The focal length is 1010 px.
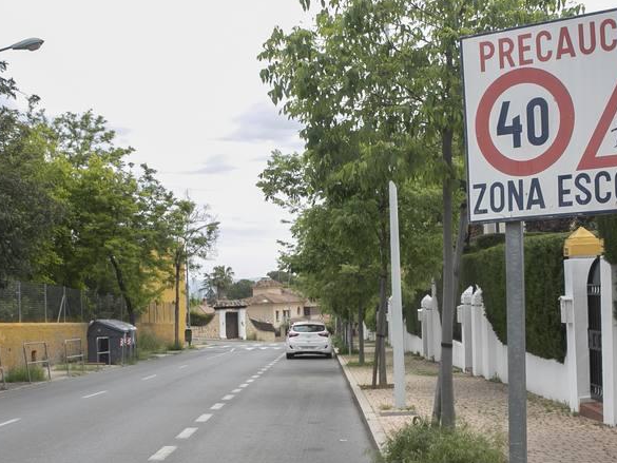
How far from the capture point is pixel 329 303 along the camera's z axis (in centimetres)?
3338

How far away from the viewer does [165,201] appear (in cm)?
4971

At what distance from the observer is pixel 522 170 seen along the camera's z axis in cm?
566

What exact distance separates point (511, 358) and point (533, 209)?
874 millimetres

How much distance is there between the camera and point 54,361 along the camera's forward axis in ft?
129

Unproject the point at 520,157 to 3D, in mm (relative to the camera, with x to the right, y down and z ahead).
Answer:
(1200, -417, 5678)

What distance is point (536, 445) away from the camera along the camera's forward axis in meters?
11.1

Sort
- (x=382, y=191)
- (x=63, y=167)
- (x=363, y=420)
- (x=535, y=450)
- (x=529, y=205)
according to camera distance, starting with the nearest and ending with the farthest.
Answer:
(x=529, y=205), (x=535, y=450), (x=363, y=420), (x=382, y=191), (x=63, y=167)

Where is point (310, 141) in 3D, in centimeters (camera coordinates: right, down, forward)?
(3, -102, 1167)

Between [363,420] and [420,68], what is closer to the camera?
[420,68]

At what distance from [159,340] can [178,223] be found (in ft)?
44.0

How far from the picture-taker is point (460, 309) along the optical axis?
2694cm

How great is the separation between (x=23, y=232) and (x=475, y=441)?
22153 millimetres

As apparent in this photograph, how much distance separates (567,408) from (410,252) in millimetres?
9959

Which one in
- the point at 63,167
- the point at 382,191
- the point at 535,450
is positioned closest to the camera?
the point at 535,450

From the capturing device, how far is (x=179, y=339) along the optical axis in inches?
2704

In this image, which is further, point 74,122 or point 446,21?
point 74,122

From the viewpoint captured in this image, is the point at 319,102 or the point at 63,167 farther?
the point at 63,167

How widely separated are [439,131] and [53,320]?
104 ft

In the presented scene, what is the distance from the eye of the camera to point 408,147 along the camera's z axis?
10863 millimetres

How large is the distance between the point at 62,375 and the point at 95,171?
15.4m

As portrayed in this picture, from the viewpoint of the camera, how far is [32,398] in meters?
22.6

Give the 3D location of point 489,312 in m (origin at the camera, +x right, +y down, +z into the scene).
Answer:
(3.97, 1.78, 21.90)
